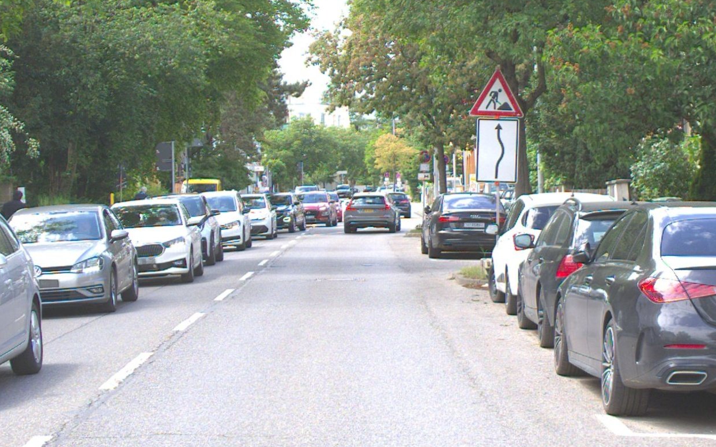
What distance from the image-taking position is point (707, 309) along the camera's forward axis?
40.2 feet

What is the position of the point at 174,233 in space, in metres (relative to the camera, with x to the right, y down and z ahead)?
(-3.09, 0.16, 33.26)

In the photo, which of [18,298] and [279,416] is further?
[18,298]

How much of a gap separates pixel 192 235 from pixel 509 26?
7.36m

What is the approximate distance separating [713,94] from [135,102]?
41.9 meters

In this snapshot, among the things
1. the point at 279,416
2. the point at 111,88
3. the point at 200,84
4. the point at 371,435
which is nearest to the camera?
the point at 371,435

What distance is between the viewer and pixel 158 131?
70671mm

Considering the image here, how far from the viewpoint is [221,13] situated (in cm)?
6596

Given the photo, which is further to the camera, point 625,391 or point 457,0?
point 457,0

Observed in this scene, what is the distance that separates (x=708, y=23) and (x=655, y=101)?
1.24m

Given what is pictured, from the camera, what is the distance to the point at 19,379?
1635 centimetres

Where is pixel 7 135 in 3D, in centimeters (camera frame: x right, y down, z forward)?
(-981, -245, 5517)

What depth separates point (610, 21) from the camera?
31.2 metres

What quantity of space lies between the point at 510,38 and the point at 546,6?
715 mm

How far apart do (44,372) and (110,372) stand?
1.91 ft

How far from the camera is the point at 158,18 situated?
215 feet

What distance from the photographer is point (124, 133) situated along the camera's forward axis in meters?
67.0

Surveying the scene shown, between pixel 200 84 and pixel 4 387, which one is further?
pixel 200 84

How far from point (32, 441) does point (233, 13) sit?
53982mm

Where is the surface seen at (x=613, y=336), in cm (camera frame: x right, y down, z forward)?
(175, 77, 1357)

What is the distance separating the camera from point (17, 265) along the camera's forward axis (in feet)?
48.7

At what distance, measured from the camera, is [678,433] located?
12.6 meters

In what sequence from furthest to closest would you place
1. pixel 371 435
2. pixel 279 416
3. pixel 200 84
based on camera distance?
pixel 200 84 → pixel 279 416 → pixel 371 435
